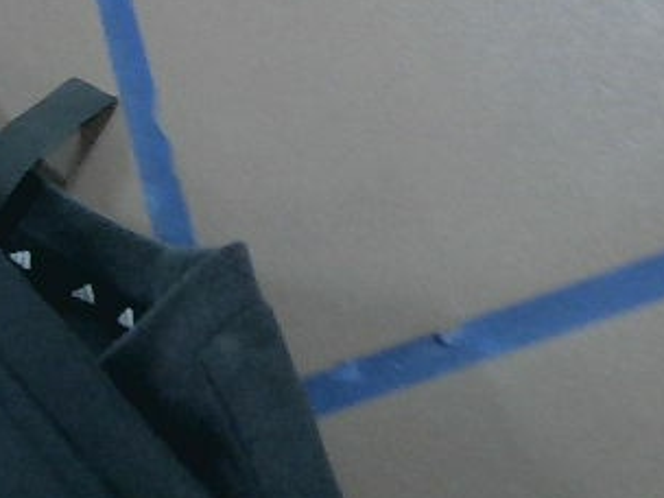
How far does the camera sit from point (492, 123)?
237 mm
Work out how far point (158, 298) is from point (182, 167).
42 mm
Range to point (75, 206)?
241 mm
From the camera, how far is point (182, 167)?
254 mm
